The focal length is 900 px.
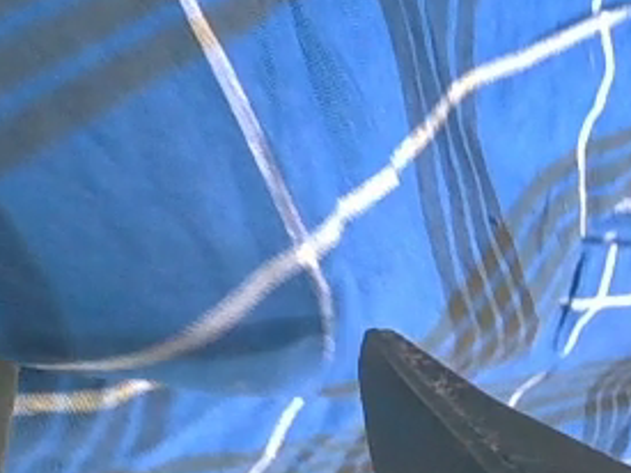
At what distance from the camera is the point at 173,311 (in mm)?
152

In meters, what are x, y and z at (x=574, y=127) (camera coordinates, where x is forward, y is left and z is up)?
(0.239, -0.065, 0.028)

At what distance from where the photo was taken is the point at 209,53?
0.469 ft

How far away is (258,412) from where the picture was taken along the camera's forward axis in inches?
8.59

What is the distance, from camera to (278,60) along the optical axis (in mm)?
153

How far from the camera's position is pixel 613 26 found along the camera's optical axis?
232 mm

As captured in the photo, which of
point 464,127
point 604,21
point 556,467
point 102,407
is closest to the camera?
point 556,467

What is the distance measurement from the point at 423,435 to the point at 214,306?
2.12 inches

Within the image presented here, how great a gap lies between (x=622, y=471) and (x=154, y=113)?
0.084 m

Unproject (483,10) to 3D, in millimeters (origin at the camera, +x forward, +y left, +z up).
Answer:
(200, -35, 49)

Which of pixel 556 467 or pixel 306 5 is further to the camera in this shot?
pixel 306 5

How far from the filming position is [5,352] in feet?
0.483

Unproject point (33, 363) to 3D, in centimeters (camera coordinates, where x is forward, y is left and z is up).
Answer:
(15.3, 5.0, -2.2)

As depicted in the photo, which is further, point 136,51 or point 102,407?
point 102,407

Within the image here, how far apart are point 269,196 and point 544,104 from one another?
9.8 centimetres

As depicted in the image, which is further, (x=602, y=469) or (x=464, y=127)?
(x=464, y=127)

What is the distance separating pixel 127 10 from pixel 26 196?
0.106ft

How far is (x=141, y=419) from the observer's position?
0.187 metres

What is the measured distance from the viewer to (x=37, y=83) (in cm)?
13.0

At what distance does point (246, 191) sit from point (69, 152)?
31 mm

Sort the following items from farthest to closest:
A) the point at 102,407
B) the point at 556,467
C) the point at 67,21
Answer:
the point at 102,407 → the point at 67,21 → the point at 556,467

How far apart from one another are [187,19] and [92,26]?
0.015 meters

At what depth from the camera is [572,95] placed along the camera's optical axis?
0.763ft
